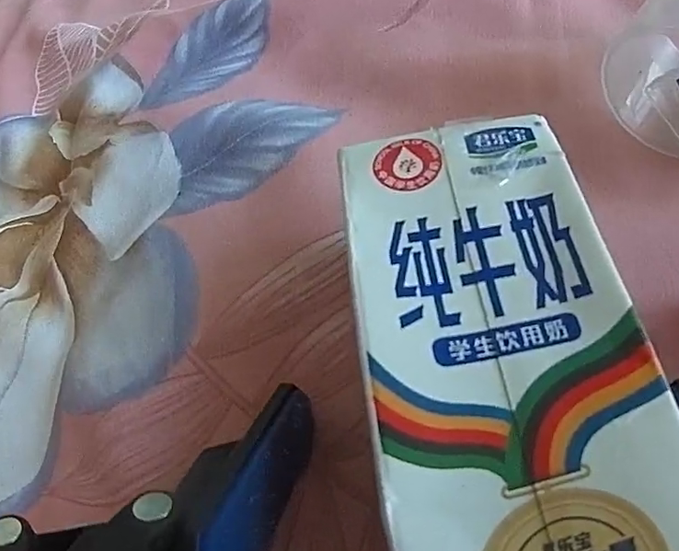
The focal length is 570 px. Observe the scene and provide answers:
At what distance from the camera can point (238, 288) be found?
0.149 m

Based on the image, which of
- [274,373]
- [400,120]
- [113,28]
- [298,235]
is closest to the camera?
[274,373]

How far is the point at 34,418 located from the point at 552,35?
0.219 m

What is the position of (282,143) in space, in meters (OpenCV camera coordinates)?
(-0.019, -0.042, 0.178)

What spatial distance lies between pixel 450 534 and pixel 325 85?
16.0 centimetres

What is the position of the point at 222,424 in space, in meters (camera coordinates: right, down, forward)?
(-0.029, 0.034, 0.128)

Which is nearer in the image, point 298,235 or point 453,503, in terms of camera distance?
point 453,503

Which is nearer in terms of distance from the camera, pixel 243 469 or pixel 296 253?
pixel 243 469

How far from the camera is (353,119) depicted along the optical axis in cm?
18.0

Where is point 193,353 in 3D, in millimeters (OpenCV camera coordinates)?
(-38, 20, 141)

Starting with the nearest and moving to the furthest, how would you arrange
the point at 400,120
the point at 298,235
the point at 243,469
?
the point at 243,469 → the point at 298,235 → the point at 400,120

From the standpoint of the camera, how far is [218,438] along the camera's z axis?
0.126 m

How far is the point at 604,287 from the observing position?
0.292 feet

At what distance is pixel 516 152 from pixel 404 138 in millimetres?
25

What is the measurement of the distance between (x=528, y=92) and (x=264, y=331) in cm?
11.3

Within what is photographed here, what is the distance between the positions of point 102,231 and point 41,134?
0.322 feet

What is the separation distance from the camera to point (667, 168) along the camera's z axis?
142 mm

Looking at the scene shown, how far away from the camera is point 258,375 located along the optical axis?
133 mm

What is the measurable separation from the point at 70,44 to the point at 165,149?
0.155m

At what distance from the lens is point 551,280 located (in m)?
0.093

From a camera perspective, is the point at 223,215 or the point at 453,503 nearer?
the point at 453,503

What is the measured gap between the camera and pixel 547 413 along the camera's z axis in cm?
7.9

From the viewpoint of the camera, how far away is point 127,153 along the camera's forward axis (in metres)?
0.199
